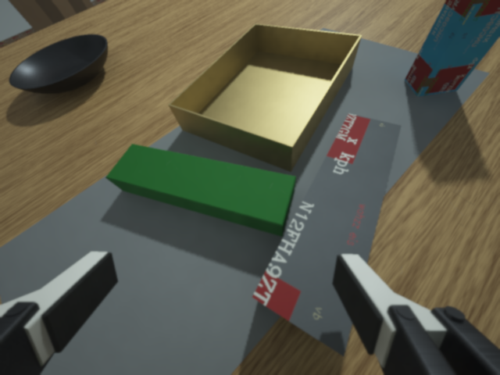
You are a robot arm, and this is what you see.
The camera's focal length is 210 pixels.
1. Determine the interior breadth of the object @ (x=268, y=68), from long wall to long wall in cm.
13.5 cm
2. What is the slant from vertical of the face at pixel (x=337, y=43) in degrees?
0 deg
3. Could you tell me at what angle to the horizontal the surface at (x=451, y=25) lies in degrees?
90 deg
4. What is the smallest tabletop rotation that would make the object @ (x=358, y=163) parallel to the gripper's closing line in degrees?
60 deg
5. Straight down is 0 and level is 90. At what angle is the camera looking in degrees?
32 deg
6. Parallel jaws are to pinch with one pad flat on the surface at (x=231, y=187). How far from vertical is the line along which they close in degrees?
0 deg
